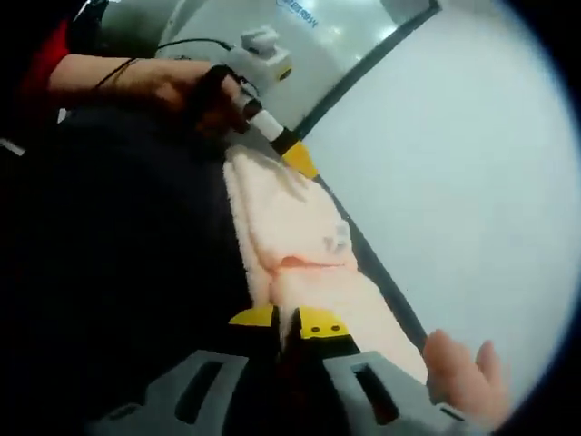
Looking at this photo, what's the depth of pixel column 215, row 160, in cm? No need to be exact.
22 centimetres
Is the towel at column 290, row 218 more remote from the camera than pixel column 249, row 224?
yes
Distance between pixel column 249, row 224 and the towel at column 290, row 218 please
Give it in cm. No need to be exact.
5 centimetres
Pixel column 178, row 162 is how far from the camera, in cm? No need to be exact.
16 centimetres
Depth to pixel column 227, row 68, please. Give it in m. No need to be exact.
0.16 metres
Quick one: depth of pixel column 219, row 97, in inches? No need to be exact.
7 inches
